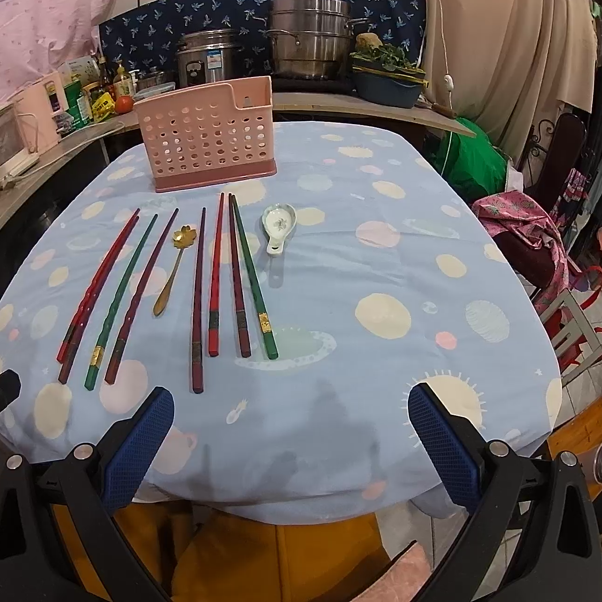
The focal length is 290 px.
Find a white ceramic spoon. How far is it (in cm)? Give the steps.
Position in the image: (277, 224)
Endpoints: (263, 229), (292, 229)
Size in pixels = 292 - 263 = 29 px
True size ≈ 3.1 cm
Distance from the camera = focal length × true size / size in pixels = 290 × 3.1 / 29 = 31.0 cm
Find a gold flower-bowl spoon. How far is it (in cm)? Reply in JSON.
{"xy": [174, 265], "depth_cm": 27.5}
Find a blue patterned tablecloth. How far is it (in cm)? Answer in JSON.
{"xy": [384, 256], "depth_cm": 27.4}
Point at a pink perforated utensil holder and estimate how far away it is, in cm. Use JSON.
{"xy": [206, 136], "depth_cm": 32.3}
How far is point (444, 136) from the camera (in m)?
0.753
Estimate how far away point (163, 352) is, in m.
0.213
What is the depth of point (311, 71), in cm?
68.6
